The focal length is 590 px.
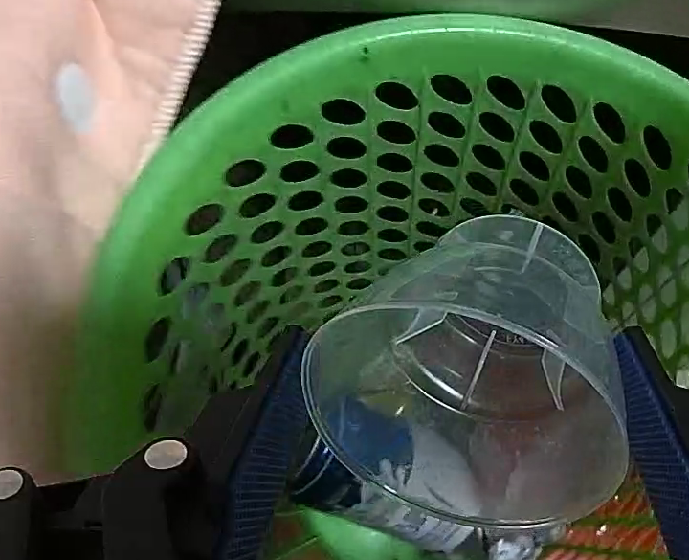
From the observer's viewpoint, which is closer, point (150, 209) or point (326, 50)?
point (150, 209)

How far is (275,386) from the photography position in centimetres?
10.1

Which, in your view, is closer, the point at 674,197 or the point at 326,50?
the point at 326,50

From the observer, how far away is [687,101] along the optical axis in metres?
0.193

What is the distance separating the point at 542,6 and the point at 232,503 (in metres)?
0.210

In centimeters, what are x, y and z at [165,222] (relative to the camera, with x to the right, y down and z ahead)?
(-5.8, -1.7, 18.5)

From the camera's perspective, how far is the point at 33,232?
158 mm

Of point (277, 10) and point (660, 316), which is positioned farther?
point (660, 316)

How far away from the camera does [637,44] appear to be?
0.231m

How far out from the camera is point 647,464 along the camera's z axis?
87mm

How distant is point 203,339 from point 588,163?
0.589 feet

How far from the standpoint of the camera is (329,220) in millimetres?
271

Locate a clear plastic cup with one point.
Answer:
[469, 383]

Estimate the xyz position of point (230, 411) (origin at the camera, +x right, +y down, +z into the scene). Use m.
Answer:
(-0.019, 0.022, 0.095)

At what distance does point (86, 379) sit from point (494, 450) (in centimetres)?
11.1

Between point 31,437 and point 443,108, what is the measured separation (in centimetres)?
19.6

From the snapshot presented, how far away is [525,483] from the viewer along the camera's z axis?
0.425 feet

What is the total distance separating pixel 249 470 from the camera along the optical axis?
86mm
